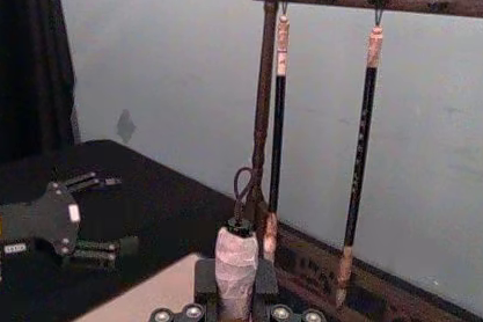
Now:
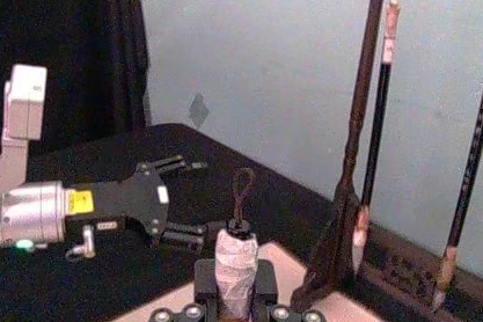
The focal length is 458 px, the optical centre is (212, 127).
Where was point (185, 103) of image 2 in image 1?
[113, 119]
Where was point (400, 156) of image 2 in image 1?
[312, 163]
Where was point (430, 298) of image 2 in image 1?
[333, 296]
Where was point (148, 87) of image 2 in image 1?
[76, 104]
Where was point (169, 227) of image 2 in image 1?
[80, 246]
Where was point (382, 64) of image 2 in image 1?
[278, 76]
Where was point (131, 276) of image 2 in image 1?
[49, 298]
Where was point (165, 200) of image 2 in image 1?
[75, 219]
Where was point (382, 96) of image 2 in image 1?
[280, 107]
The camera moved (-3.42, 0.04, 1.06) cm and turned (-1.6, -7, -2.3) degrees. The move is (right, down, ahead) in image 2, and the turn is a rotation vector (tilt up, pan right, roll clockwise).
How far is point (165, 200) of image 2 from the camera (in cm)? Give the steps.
In image 1: (75, 219)
Lens distortion: small
Corrected for the turn = (75, 219) rotated by (1.6, 7, 2.3) degrees = (131, 199)
Shift in x = 131 - 165 = -34 px
Pixels from centre = 131 - 212 = -81 px
Depth = (focal length * move right - pixels from centre * move ahead) / shift = (458 * (-3.42) - (-81) * 1.06) / (-34) = (-1566.36 - (-85.86)) / (-34) = -1480.5 / (-34) = 43.5 cm
